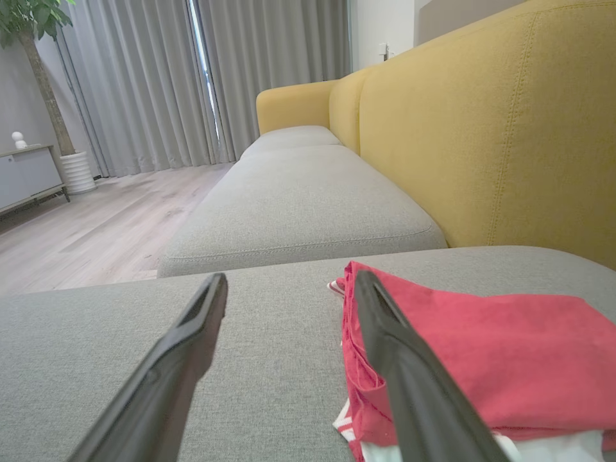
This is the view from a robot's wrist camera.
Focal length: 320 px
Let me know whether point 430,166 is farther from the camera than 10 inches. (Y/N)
Y
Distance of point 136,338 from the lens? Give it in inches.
11.0 inches
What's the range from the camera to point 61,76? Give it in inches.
123.5 inches
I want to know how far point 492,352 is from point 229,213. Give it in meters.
0.567 meters
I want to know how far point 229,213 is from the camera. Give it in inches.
26.6 inches
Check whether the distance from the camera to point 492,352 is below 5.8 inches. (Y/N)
N
